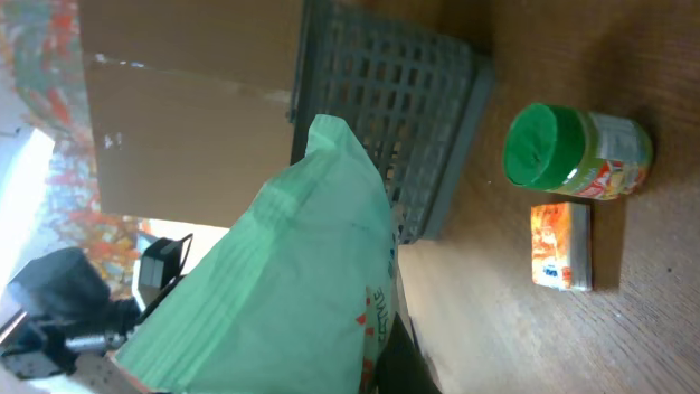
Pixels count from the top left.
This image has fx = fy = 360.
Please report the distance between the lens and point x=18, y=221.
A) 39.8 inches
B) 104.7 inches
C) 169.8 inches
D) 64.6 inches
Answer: B
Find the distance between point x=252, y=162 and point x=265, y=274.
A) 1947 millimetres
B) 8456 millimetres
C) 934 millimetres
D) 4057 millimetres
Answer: C
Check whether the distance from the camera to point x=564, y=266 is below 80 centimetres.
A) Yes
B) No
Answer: A
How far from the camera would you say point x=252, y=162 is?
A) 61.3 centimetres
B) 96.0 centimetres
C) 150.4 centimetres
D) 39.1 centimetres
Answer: B
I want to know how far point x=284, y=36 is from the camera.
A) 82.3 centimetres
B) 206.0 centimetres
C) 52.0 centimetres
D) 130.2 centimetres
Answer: A
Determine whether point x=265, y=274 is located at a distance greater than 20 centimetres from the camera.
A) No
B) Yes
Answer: A
